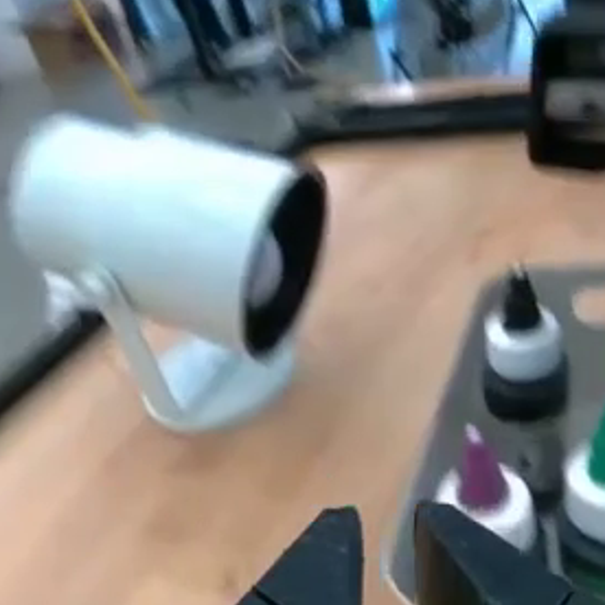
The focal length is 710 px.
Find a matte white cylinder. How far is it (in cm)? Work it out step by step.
Pixel: (145, 202)
Edge pixels: (13, 171), (313, 271)
Size in pixels = √((313 − 13)² + (271 − 171)²) = 316 px
Real size ≈ 17.4 cm
Depth = focal length × real size ÷ size in pixels = 710 × 17.4 ÷ 316 = 39.1 cm
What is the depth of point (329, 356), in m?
0.47
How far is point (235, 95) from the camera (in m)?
4.13
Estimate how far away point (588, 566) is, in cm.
20.9
